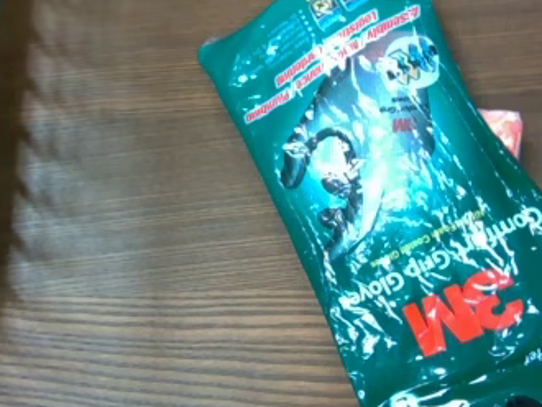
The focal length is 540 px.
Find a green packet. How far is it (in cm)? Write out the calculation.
Location: (477, 315)
Endpoints: (321, 301), (523, 174)
Size in pixels = sqrt((523 - 321)^2 + (301 - 174)^2) = 239 px
Physical size ≈ 12.5 cm
Depth = focal length * physical size / size in pixels = 540 * 12.5 / 239 = 28.2 cm
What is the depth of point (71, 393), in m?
0.34
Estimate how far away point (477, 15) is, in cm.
34.0
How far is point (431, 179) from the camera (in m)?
0.28
